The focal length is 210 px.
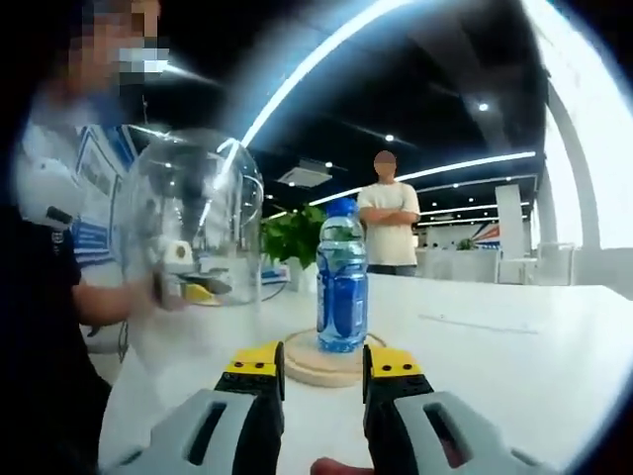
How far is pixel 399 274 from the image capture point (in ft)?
4.49

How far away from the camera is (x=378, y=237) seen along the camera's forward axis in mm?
1411

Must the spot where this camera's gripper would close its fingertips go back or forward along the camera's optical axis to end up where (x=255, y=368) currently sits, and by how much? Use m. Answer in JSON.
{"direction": "back", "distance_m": 0.055}

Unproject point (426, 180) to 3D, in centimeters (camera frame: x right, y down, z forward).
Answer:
(227.4, -139.2, 410.5)

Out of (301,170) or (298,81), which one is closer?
(298,81)

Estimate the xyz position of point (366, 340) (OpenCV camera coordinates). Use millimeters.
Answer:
(64, 149, 291)

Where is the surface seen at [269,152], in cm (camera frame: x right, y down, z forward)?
(-103.7, -171.7, 361.7)

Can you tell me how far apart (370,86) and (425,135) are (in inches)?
50.20

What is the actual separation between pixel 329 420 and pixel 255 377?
0.426 ft

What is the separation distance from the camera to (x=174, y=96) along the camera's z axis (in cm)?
177.5

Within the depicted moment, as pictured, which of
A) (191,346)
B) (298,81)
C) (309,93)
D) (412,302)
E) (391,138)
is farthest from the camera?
(391,138)

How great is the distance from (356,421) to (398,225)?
52.56 inches

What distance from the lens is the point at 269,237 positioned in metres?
0.64

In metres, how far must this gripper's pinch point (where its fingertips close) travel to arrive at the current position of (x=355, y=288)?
0.13

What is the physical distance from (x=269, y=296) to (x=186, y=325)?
34.3 centimetres

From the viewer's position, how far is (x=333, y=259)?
26.0cm

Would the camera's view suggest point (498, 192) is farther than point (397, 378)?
Yes

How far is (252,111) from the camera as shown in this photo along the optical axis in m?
2.39

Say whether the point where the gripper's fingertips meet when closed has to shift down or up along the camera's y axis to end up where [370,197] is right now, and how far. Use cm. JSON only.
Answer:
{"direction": "up", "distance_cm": 38.9}

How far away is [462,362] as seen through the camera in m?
0.20

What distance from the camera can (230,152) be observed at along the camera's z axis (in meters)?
0.16

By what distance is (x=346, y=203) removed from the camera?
27.8 cm

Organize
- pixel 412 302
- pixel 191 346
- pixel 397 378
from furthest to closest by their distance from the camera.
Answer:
pixel 412 302
pixel 191 346
pixel 397 378

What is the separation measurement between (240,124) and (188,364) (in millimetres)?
3323

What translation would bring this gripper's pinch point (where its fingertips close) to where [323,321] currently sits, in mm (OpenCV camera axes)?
(-12, 51, 144)

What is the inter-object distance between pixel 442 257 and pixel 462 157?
124.30 inches

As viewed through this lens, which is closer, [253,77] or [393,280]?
[393,280]
